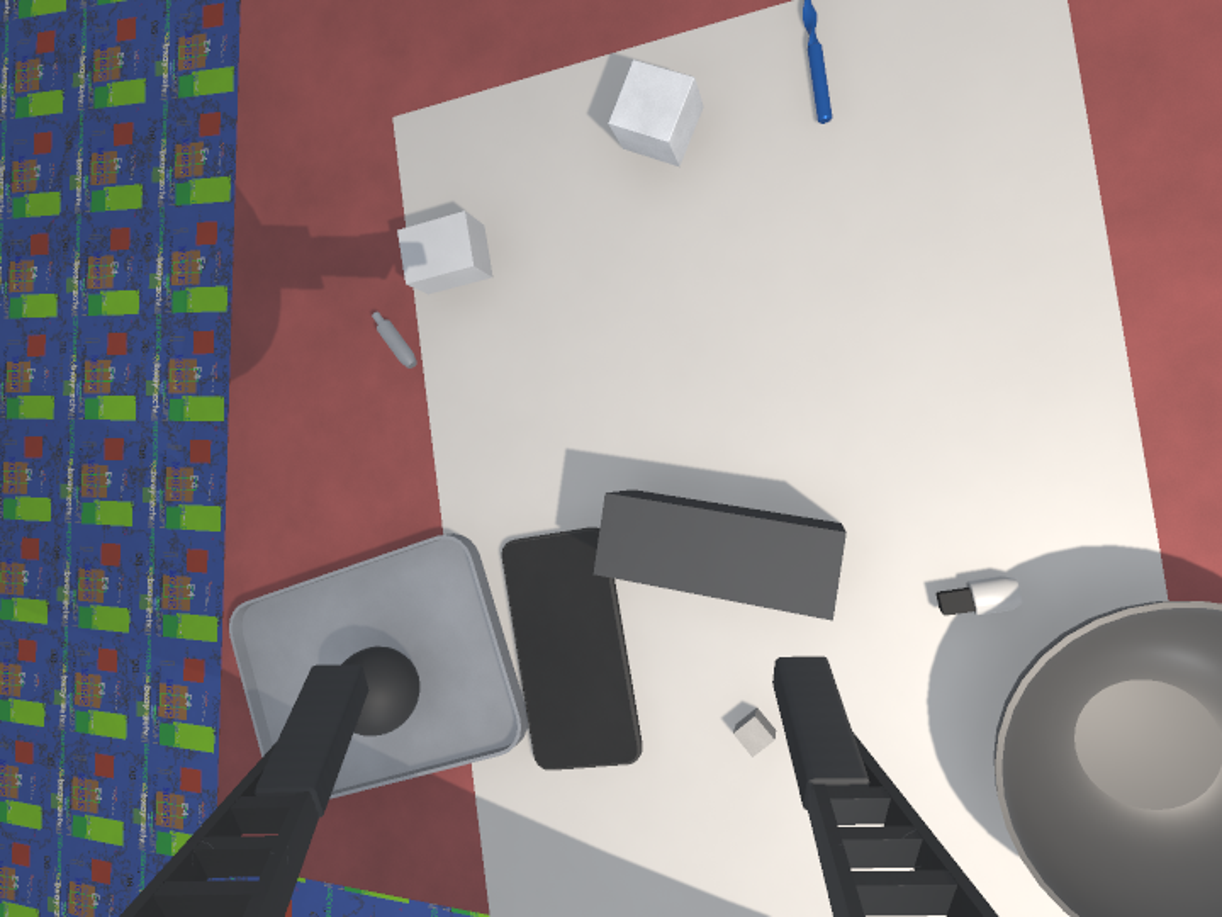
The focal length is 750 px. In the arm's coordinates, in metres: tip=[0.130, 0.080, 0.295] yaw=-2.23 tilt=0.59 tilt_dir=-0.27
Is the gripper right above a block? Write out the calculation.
Block: at (722, 551)
Going straight down, the gripper lands at: (729, 538)
Error right in the image: about -0.004 m
Error up in the image: about -0.007 m
Image right, in the arm's axes = (cos(yaw), sin(yaw)) = (cos(-2.23), sin(-2.23)) = (-0.612, -0.790)
Image up, in the arm's axes = (-sin(yaw), cos(yaw)) = (0.790, -0.612)
Move = error right * image right + error up * image up = -0.004 * (-0.612, -0.790) + (-0.007) * (0.790, -0.612) = (-0.003, 0.007) m
Goal = tip + move = (0.130, 0.080) + (-0.003, 0.007) = (0.127, 0.087) m
Length of the move = sqrt((-0.003)^2 + 0.007^2) = 0.008 m
Lined up (within 0.02 m)? 0.008 < 0.02, so yes
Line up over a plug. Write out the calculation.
Plug: at (981, 596)
Going straight down, the gripper lands at: (729, 538)
Error right in the image: about 0.132 m
Error up in the image: about -0.037 m
Image right, in the arm's axes = (cos(yaw), sin(yaw)) = (cos(-2.23), sin(-2.23)) = (-0.612, -0.790)
Image up, in the arm's axes = (-sin(yaw), cos(yaw)) = (0.790, -0.612)
Move = error right * image right + error up * image up = 0.132 * (-0.612, -0.790) + (-0.037) * (0.790, -0.612) = (-0.110, -0.082) m
Goal = tip + move = (0.130, 0.080) + (-0.110, -0.082) = (0.020, -0.002) m
Length of the move = sqrt((-0.110)^2 + (-0.082)^2) = 0.137 m
Already lined up (within 0.02 m)? 0.137 >= 0.02, so no
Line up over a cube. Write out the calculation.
Cube: at (754, 732)
Going straight down, the gripper lands at: (729, 538)
Error right in the image: about 0.007 m
Error up in the image: about -0.120 m
Image right, in the arm's axes = (cos(yaw), sin(yaw)) = (cos(-2.23), sin(-2.23)) = (-0.612, -0.790)
Image up, in the arm's axes = (-sin(yaw), cos(yaw)) = (0.790, -0.612)
Move = error right * image right + error up * image up = 0.007 * (-0.612, -0.790) + (-0.120) * (0.790, -0.612) = (-0.099, 0.068) m
Goal = tip + move = (0.130, 0.080) + (-0.099, 0.068) = (0.031, 0.148) m
Length of the move = sqrt((-0.099)^2 + 0.068^2) = 0.120 m
Already lined up (within 0.02 m)? 0.120 >= 0.02, so no
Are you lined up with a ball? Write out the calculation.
Ball: at (386, 690)
Going straight down, the gripper lands at: (729, 538)
Error right in the image: about -0.218 m
Error up in the image: about -0.098 m
Image right, in the arm's axes = (cos(yaw), sin(yaw)) = (cos(-2.23), sin(-2.23)) = (-0.612, -0.790)
Image up, in the arm's axes = (-sin(yaw), cos(yaw)) = (0.790, -0.612)
Move = error right * image right + error up * image up = -0.218 * (-0.612, -0.790) + (-0.098) * (0.790, -0.612) = (0.056, 0.232) m
Goal = tip + move = (0.130, 0.080) + (0.056, 0.232) = (0.186, 0.312) m
Length of the move = sqrt(0.056^2 + 0.232^2) = 0.239 m
Lined up (within 0.02 m)? 0.239 >= 0.02, so no
